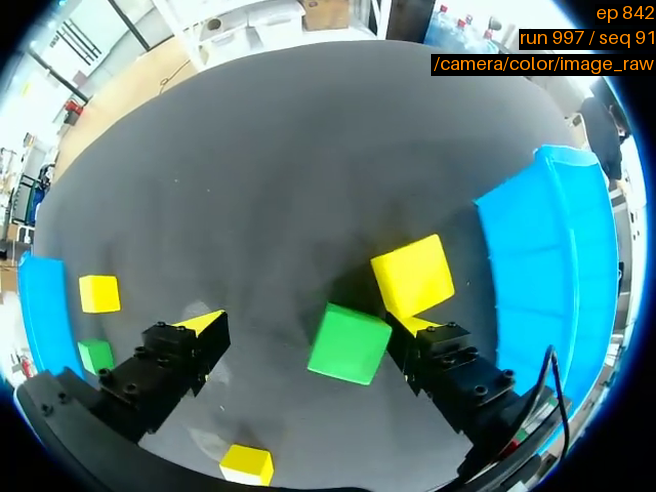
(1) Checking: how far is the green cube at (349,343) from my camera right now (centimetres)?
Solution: 8.0
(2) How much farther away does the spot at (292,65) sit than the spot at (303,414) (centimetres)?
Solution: 3.9
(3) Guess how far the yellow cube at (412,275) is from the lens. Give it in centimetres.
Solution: 8.2
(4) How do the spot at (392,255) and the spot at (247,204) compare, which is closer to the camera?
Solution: spot at (392,255)
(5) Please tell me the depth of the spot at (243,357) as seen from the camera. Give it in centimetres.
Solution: 11.1
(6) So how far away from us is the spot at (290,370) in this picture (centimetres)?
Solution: 10.8
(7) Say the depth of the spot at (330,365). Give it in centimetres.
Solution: 7.8
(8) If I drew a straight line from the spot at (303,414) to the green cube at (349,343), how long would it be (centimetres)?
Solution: 7.3
